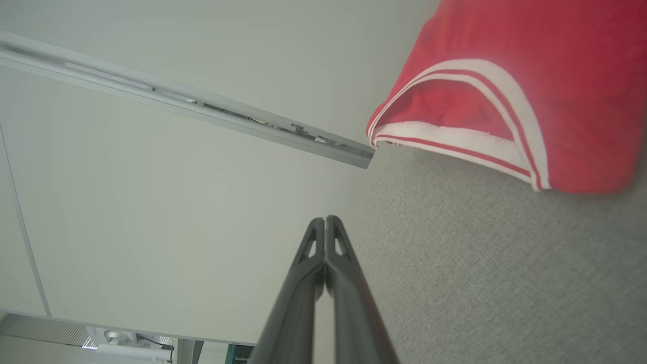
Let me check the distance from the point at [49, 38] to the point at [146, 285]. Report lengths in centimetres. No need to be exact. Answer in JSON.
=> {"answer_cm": 78}
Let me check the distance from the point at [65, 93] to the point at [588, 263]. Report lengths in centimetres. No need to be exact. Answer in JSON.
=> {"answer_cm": 96}
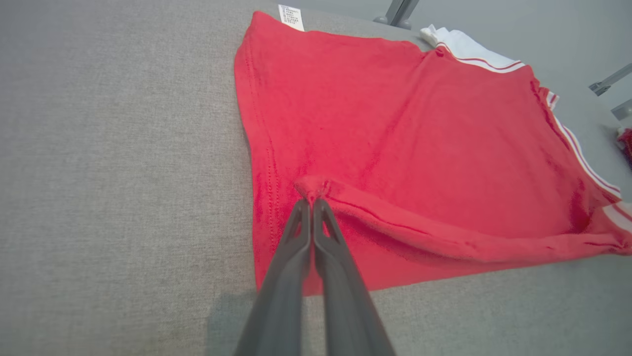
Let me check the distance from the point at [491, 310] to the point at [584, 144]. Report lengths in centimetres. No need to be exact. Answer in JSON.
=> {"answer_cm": 36}
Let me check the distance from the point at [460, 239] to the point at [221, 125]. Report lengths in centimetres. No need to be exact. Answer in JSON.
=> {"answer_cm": 20}
